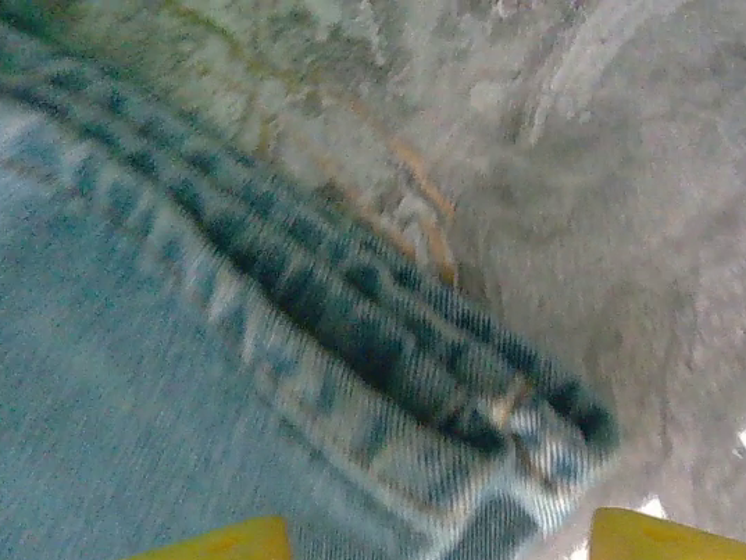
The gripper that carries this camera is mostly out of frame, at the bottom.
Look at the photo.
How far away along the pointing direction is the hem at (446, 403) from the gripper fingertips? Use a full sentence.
Ignoring sideways offset, the hem at (446, 403) is ahead of the fingertips along the gripper's axis by 0.016 m.

